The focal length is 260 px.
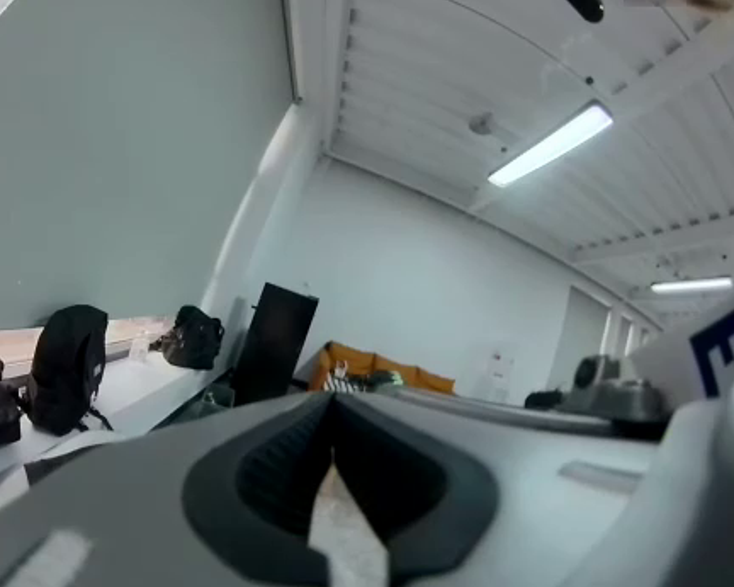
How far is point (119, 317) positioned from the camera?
784 millimetres

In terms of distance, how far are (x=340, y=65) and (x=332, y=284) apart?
209.1cm

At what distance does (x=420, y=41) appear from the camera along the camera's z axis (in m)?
1.25

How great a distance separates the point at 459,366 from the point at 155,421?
2.98 meters

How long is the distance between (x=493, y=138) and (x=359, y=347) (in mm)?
2455

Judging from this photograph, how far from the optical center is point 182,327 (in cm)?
126.9

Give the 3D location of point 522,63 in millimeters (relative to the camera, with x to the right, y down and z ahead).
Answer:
(1074, -1422, 1175)

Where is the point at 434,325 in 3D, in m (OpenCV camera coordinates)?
(0.777, 0.377, 2.979)

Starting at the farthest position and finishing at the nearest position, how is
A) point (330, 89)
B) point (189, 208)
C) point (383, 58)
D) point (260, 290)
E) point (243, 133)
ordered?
point (260, 290) > point (330, 89) > point (383, 58) > point (243, 133) > point (189, 208)

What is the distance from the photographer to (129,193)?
61.8cm

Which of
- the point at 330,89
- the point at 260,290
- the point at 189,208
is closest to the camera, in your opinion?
the point at 189,208

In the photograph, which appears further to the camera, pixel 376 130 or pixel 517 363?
pixel 517 363

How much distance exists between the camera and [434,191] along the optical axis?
2.95m

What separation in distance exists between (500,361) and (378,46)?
3.44m

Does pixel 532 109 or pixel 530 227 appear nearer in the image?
pixel 532 109

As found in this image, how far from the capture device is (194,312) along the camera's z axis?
138.0cm

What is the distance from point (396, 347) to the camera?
9.487ft

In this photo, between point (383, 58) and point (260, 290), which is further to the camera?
point (260, 290)

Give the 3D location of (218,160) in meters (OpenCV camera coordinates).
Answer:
(-0.779, -0.703, 1.101)

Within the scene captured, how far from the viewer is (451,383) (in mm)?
2875

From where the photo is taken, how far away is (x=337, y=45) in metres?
1.26

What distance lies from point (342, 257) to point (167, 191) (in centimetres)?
206.4

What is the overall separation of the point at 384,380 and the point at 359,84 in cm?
265.7
